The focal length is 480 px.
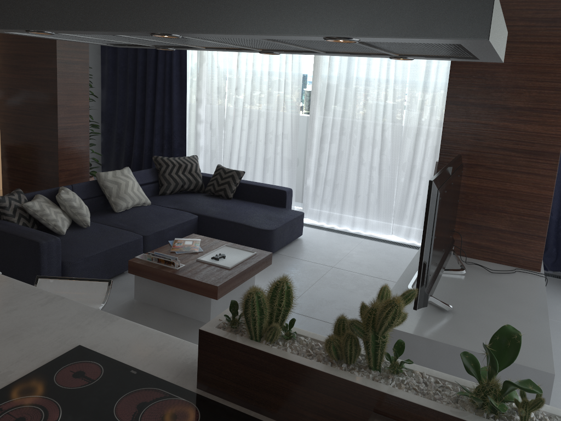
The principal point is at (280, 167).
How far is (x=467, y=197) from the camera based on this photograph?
3631mm

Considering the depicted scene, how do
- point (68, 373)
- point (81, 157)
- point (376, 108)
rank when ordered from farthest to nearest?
point (81, 157) → point (376, 108) → point (68, 373)

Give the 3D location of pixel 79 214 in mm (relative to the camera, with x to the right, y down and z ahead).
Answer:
(-1788, 416, 4309)

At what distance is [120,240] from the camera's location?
413 cm

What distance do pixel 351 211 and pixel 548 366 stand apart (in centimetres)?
366

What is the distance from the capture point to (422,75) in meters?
5.32

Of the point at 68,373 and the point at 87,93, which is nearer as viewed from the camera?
the point at 68,373

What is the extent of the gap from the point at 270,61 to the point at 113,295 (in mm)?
3488

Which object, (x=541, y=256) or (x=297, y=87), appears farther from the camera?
(x=297, y=87)

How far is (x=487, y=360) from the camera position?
1204mm

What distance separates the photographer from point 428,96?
530cm

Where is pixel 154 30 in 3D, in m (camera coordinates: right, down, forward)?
(-0.21, -0.23, 0.81)

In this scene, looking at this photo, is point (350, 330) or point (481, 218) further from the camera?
point (481, 218)

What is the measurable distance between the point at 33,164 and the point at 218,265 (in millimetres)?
3446

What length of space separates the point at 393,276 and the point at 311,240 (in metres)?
1.15

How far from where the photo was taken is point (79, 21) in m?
0.89

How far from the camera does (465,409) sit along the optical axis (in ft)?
3.99

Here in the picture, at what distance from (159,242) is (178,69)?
3.03 m

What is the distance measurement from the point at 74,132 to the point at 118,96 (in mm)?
1569

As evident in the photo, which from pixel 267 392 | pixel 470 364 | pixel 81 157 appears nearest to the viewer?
pixel 470 364

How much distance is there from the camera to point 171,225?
4675 mm

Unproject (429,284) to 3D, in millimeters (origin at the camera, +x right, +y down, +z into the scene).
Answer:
(822, 646, 2674)

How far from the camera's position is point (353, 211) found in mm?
5828
